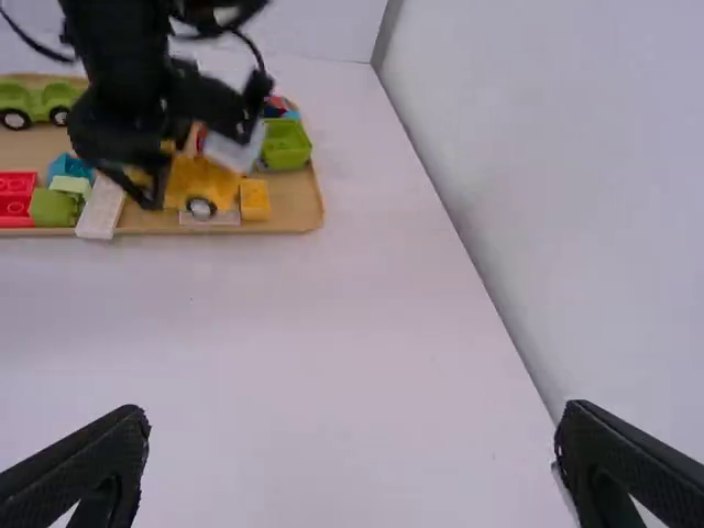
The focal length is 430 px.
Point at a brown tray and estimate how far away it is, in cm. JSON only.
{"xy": [303, 212], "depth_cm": 53.5}
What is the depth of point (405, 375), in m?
0.441
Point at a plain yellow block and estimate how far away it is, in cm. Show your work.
Location: (254, 199)
Edges: (239, 200), (270, 200)
Size in pixels = 270 - 239 = 31 px
True size: about 3.5 cm
Depth = focal length * true size / size in pixels = 430 * 3.5 / 31 = 48.5 cm
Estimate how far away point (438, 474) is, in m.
0.389
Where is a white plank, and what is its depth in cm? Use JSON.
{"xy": [101, 208], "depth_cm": 44.3}
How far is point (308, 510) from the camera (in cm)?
34.5
